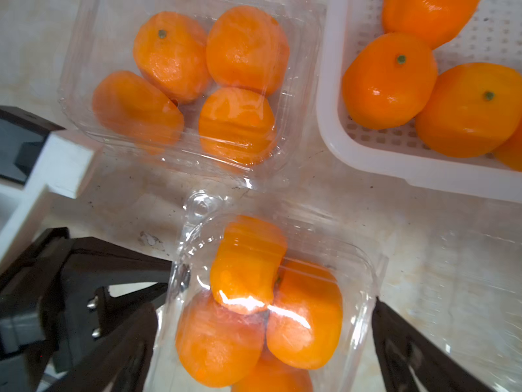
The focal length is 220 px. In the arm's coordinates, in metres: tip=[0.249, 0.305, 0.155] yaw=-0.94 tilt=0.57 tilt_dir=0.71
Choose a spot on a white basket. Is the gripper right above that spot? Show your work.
White basket: pixel (516, 33)
Going straight down, the gripper lands at: (265, 284)
Offset right in the image ~ 0.259 m
Offset up in the image ~ 0.221 m
Image right, in the arm's axes = (cos(yaw), sin(yaw)) = (cos(-0.94), sin(-0.94)) = (0.590, -0.808)
Image up, in the arm's axes = (-sin(yaw), cos(yaw)) = (0.808, 0.590)
Move = offset right * image right + offset up * image up = 0.259 * (0.590, -0.808) + 0.221 * (0.808, 0.590) = (0.331, -0.079) m
New position = tip + move = (0.249, 0.305) + (0.331, -0.079) = (0.580, 0.226) m
Length of the move = sqrt(0.331**2 + (-0.079)**2) = 0.340 m
Lined up (within 0.02 m)? 0.340 >= 0.02, so no
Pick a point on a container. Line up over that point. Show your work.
Container: pixel (110, 21)
Going straight down, the gripper lands at: (265, 284)
Offset right in the image ~ -0.193 m
Offset up in the image ~ 0.261 m
Image right, in the arm's axes = (cos(yaw), sin(yaw)) = (cos(-0.94), sin(-0.94)) = (0.590, -0.808)
Image up, in the arm's axes = (-sin(yaw), cos(yaw)) = (0.808, 0.590)
Move = offset right * image right + offset up * image up = -0.193 * (0.590, -0.808) + 0.261 * (0.808, 0.590) = (0.097, 0.310) m
New position = tip + move = (0.249, 0.305) + (0.097, 0.310) = (0.346, 0.615) m
Length of the move = sqrt(0.097**2 + 0.310**2) = 0.325 m
Lined up before the move (within 0.02 m)? 0.325 >= 0.02, so no
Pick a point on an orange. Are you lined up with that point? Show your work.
Orange: pixel (388, 82)
Going straight down, the gripper lands at: (265, 284)
Offset right in the image ~ 0.100 m
Offset up in the image ~ 0.146 m
Image right, in the arm's axes = (cos(yaw), sin(yaw)) = (cos(-0.94), sin(-0.94)) = (0.590, -0.808)
Image up, in the arm's axes = (-sin(yaw), cos(yaw)) = (0.808, 0.590)
Move = offset right * image right + offset up * image up = 0.100 * (0.590, -0.808) + 0.146 * (0.808, 0.590) = (0.177, 0.005) m
New position = tip + move = (0.249, 0.305) + (0.177, 0.005) = (0.426, 0.310) m
Length of the move = sqrt(0.177**2 + 0.005**2) = 0.177 m
Lined up (within 0.02 m)? 0.177 >= 0.02, so no
